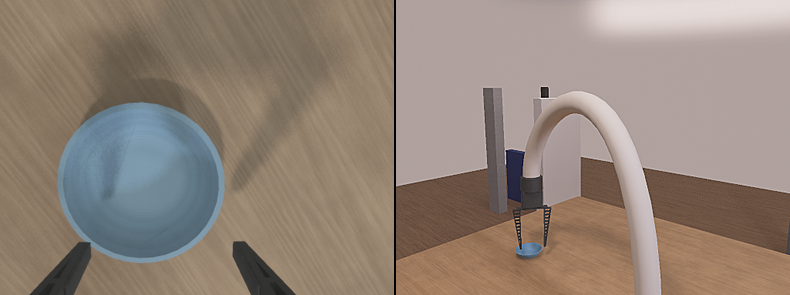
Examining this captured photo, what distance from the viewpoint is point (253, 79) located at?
0.158m

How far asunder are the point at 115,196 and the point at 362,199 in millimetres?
148

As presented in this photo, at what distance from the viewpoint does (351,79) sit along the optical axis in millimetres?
165

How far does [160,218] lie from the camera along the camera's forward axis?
159 millimetres

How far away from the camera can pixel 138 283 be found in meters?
0.172

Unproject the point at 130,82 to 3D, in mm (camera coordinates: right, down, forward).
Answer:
(-38, -36, 150)

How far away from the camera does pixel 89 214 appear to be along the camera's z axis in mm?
145

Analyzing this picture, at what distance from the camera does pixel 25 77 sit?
14.2cm

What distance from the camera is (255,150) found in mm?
165

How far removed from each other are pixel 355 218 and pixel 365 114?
2.48 inches

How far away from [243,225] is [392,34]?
132 mm

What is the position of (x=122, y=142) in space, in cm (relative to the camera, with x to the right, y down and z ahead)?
(-4.3, -0.3, 15.0)

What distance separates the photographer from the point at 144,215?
0.522ft

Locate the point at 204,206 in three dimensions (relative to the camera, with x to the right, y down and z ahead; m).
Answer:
(0.003, 0.032, 0.150)

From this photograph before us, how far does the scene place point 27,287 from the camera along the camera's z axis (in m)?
0.163
